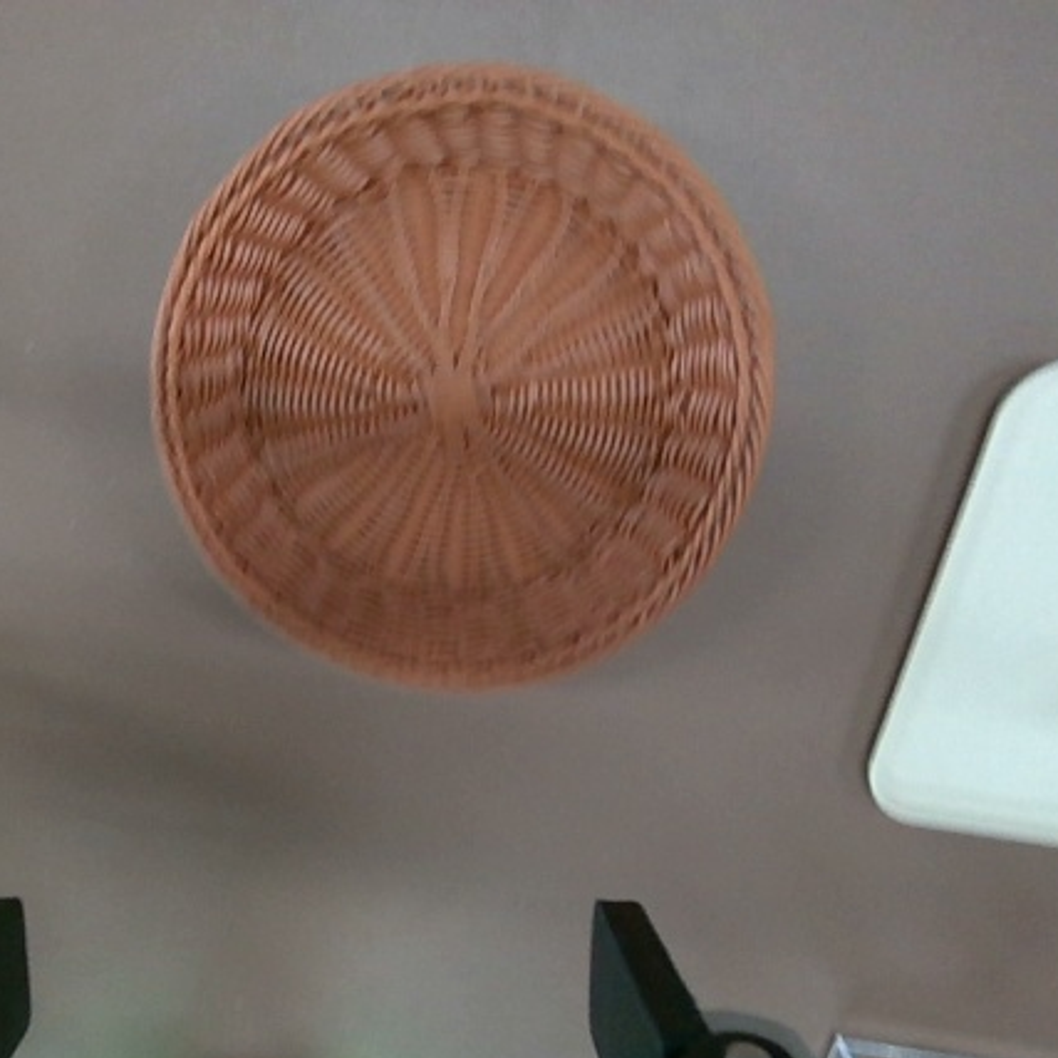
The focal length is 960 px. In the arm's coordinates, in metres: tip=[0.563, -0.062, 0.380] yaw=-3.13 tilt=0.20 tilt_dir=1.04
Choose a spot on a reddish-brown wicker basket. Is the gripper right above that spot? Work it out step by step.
Reddish-brown wicker basket: at (467, 323)
Going straight down, the gripper lands at: (434, 473)
Error right in the picture ≈ 0.016 m
Error up in the picture ≈ 0.077 m
Picture right, in the arm's axes = (cos(yaw), sin(yaw)) = (cos(-3.13), sin(-3.13)) = (-1.000, -0.012)
Picture up, in the arm's axes = (-sin(yaw), cos(yaw)) = (0.012, -1.000)
Move = error right × picture right + error up × picture up = 0.016 × (-1.000, -0.012) + 0.077 × (0.012, -1.000) = (-0.015, -0.077) m
Goal = tip + move = (0.563, -0.062) + (-0.015, -0.077) = (0.548, -0.139) m
Distance to move = √((-0.015)² + (-0.077)²) = 0.078 m
Lined up (within 0.02 m)? 0.078 ≥ 0.02, so no
